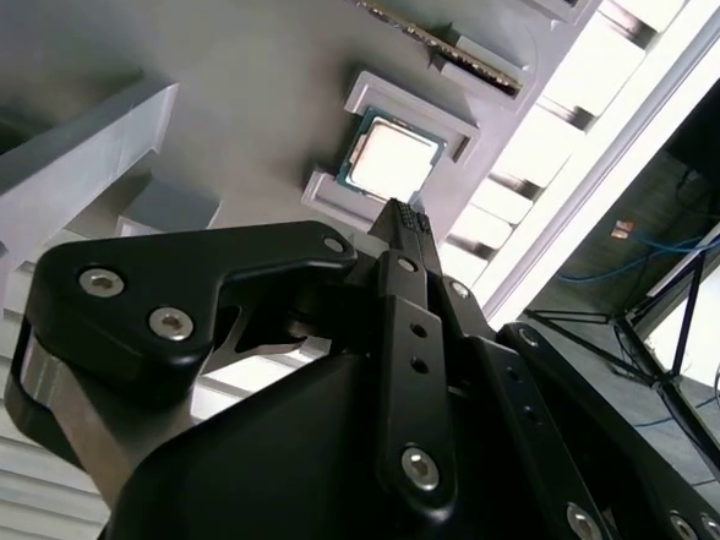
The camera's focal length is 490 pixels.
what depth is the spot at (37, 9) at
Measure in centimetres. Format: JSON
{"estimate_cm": 19.0}

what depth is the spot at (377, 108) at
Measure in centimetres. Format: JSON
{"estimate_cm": 20.0}

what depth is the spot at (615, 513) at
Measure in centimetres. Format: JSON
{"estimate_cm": 8.6}

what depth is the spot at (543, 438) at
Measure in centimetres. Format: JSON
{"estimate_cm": 8.0}

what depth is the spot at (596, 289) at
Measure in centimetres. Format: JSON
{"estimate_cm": 132.8}

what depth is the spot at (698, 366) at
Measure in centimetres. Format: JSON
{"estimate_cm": 129.1}

